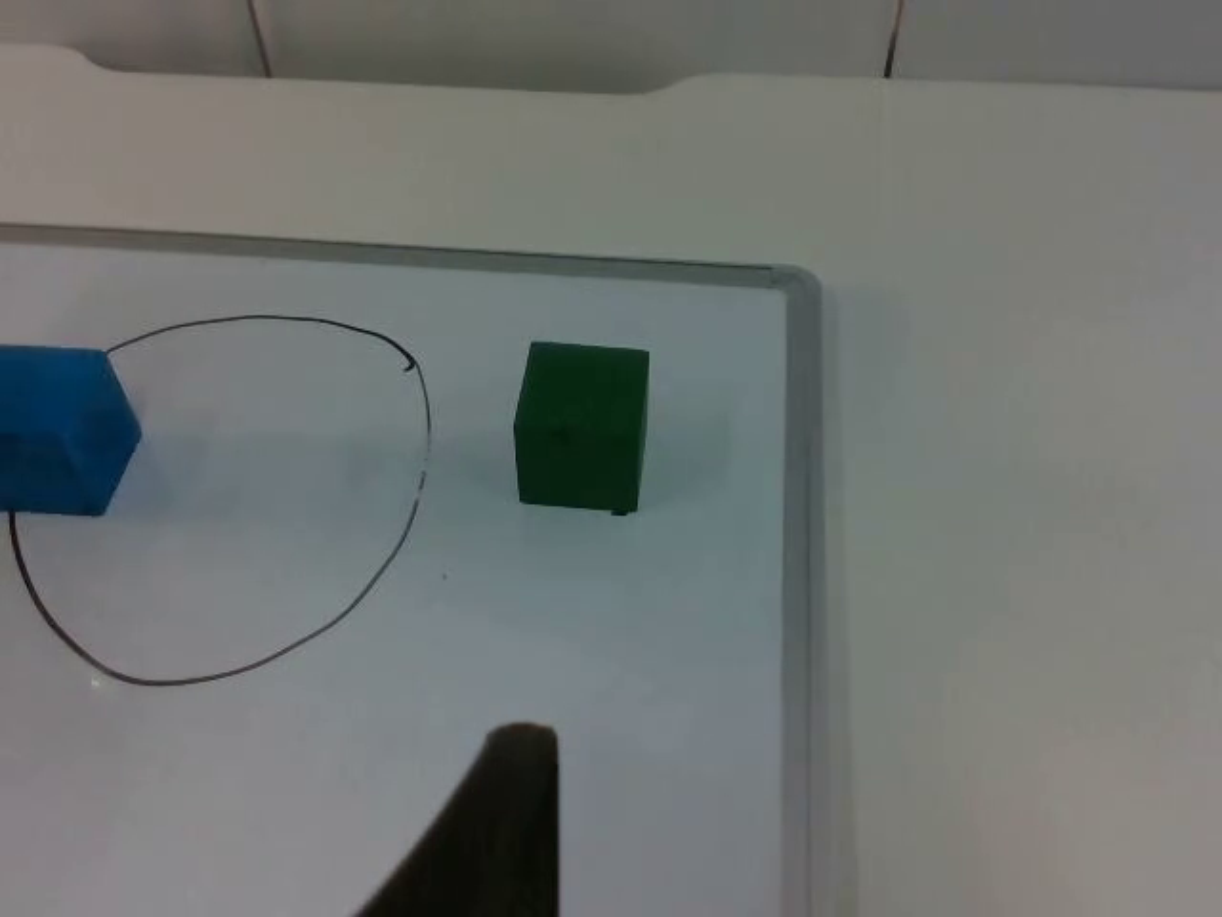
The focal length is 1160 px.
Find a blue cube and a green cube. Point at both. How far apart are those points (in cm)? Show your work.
Blue cube: at (58, 430), depth ≈ 44.5 cm
Green cube: at (583, 426), depth ≈ 44.9 cm
Difference across the image ≈ 19.9 cm
Depth difference = 44.9 - 44.5 = 0.4 cm
Distance = √(difference across the image² + depth difference²) = √(19.9² + 0.4²) = 19.9 cm
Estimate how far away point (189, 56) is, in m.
0.77
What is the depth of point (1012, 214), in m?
0.63
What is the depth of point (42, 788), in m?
0.41
